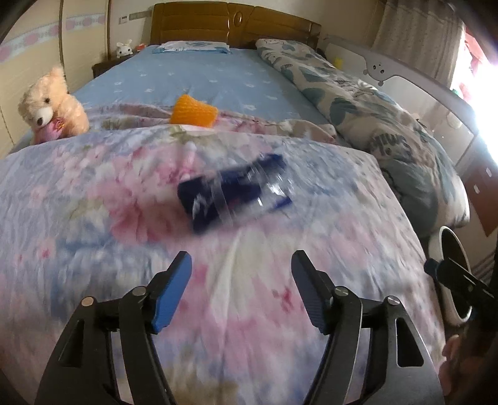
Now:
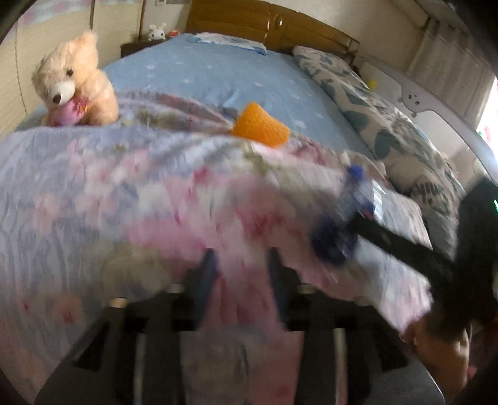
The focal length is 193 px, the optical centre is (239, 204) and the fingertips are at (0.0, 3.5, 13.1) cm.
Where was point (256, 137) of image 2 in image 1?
[188, 121]
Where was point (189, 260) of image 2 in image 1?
[120, 202]
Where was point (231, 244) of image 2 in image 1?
[148, 188]
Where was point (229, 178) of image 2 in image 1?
[156, 150]
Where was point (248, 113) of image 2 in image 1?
[179, 103]
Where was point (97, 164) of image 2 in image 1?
[71, 159]
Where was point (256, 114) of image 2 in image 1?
[185, 103]
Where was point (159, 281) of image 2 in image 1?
[101, 217]
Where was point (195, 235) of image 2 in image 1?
[126, 187]
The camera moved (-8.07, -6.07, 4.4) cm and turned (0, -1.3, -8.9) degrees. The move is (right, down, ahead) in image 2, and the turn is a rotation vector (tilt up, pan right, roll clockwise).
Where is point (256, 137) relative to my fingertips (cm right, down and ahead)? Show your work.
Match in image 1: (188, 121)
Lens distortion: too large to triangulate
Depth ≈ 25.1 cm
Right of the camera ≈ 2.3 cm
Down from the camera ≈ -9.1 cm
Offset = (right, down, depth) - fingertips = (2.3, -9.1, 25.1) - (0.0, 3.5, 13.1) = (2.3, -12.6, 12.0) cm
Between the fingers? no
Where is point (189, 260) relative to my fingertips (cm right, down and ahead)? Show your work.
Match in image 1: (120, 202)
Lens distortion: too large to triangulate
Depth ≈ 13.0 cm
Right of the camera ≈ -3.6 cm
Down from the camera ≈ 4.0 cm
Offset = (right, down, depth) - fingertips = (-3.6, 4.0, 13.0) - (0.0, 3.5, 13.1) = (-3.6, 0.5, -0.1) cm
Between the fingers? maybe
